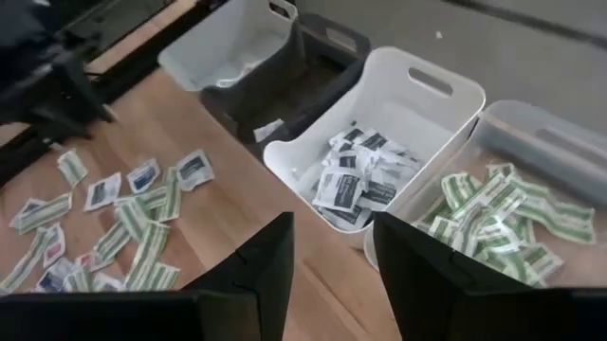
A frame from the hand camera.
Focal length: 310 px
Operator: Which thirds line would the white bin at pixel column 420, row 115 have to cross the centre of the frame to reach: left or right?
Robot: left
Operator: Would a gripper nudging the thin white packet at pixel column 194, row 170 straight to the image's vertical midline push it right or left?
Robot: right
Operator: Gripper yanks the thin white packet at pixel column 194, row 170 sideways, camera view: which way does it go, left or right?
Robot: right
